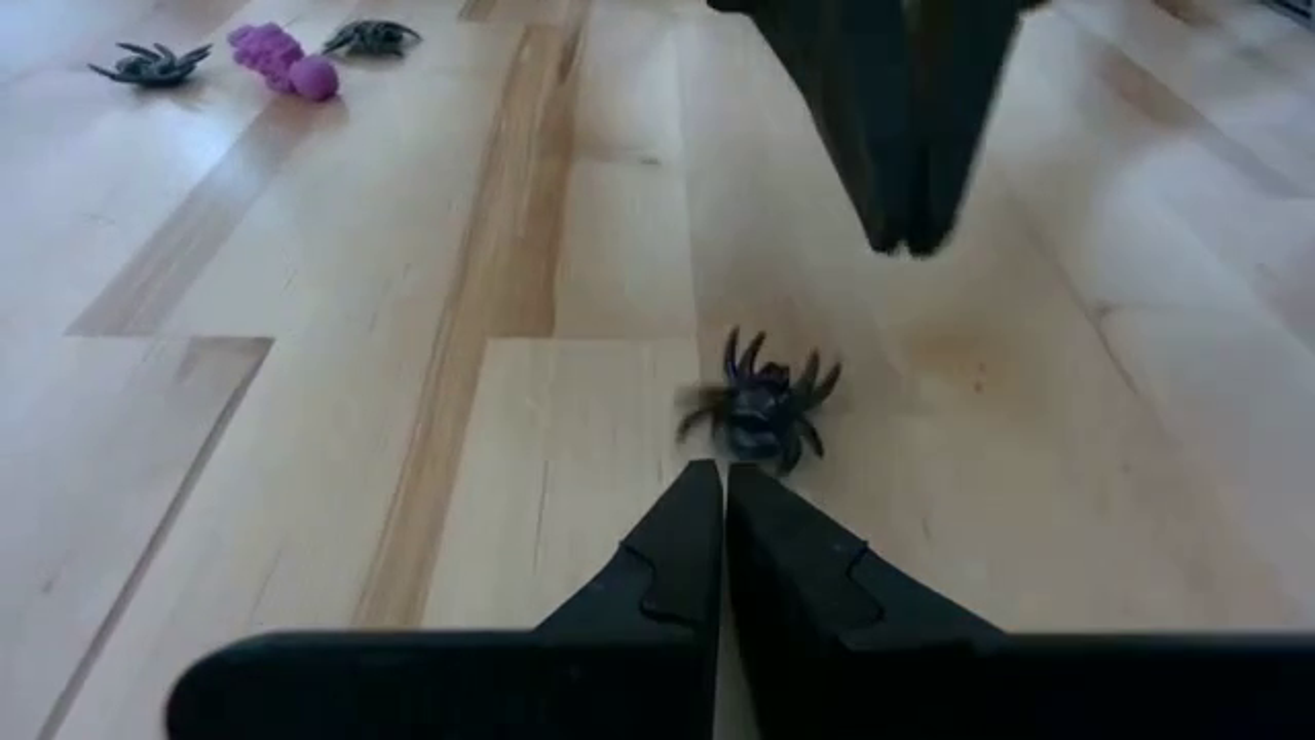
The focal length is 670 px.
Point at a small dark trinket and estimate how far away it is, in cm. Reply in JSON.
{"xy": [366, 38], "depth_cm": 23.8}
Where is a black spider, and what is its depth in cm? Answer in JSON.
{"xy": [755, 408], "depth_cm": 12.1}
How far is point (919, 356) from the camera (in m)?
0.138
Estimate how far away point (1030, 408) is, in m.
0.129
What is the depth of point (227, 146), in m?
0.188
